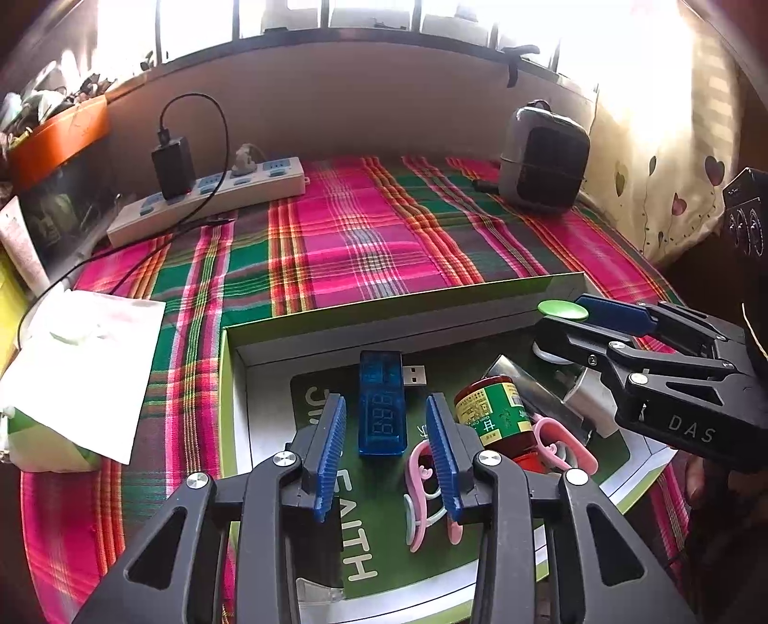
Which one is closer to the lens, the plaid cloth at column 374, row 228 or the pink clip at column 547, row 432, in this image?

The closer one is the pink clip.

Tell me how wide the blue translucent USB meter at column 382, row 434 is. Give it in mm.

Maybe 21 millimetres.

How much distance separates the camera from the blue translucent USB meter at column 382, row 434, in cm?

I'd estimate 12.6 centimetres.

